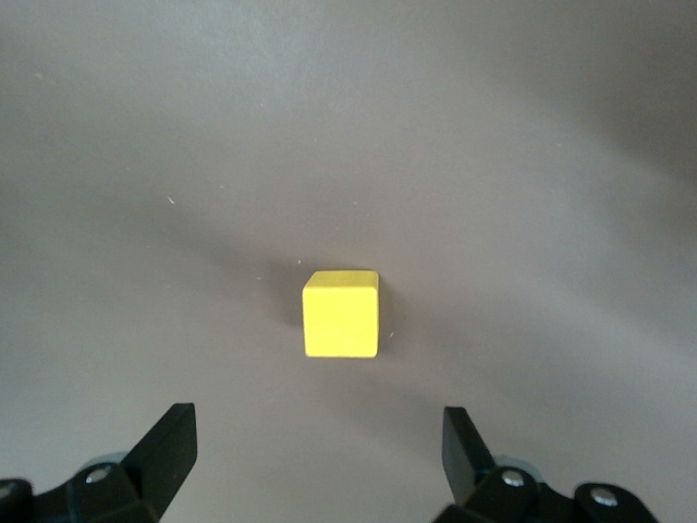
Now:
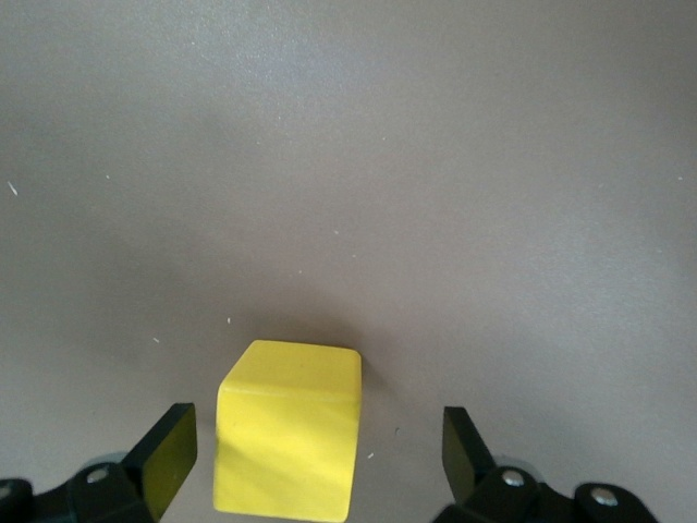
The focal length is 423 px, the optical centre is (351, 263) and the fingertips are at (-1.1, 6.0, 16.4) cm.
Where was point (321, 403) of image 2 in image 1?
[355, 292]
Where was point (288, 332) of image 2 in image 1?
[334, 265]
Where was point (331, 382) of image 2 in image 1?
[360, 283]
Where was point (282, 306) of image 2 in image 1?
[329, 249]
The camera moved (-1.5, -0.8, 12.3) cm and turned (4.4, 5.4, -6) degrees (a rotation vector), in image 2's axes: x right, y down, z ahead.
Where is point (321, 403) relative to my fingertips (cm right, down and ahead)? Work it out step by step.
Match in image 1: (355, 292)
Lens distortion: small
Corrected for the turn = (355, 292) rotated by (-4.4, -5.4, 6) degrees = (310, 323)
Shift in y = 323 - 403 = -80 px
Pixels from centre = 323 - 263 = 60 px
Depth = (focal length * move down - pixels from centre * move ahead) / shift = (423 * (-0.8) - 60 * 12.3) / (-80) = (-338.4 - 738) / (-80) = -1076.4 / (-80) = 13.5 cm
Right of the camera = (x - centre x) * depth / focal length = (321 - 351) * 13.5 / 423 = -1.0 cm
Down from the camera = (y - centre y) * depth / focal length = (403 - 263) * 13.5 / 423 = 4.5 cm
Offset = (right, down, depth) - fingertips = (-1.0, 4.5, 13.5) - (-1.1, 6.0, 16.4) = (0.1, -1.5, -2.9) cm
Between the fingers? maybe
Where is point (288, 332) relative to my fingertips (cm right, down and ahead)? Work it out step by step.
Match in image 1: (334, 265)
Lens distortion: small
Corrected for the turn = (334, 265) rotated by (-4.4, -5.4, 6) degrees = (292, 294)
Shift in y = 294 - 332 = -38 px
Pixels from centre = 294 - 263 = 31 px
Depth = (focal length * move down - pixels from centre * move ahead) / shift = (423 * (-0.8) - 31 * 12.3) / (-38) = (-338.4 - 381.3) / (-38) = -719.7 / (-38) = 18.9 cm
Right of the camera = (x - centre x) * depth / focal length = (288 - 351) * 18.9 / 423 = -2.8 cm
Down from the camera = (y - centre y) * depth / focal length = (332 - 263) * 18.9 / 423 = 3.1 cm
Offset = (right, down, depth) - fingertips = (-2.8, 3.1, 18.9) - (-1.1, 6.0, 16.4) = (-1.7, -2.9, 2.5) cm
Between the fingers? no
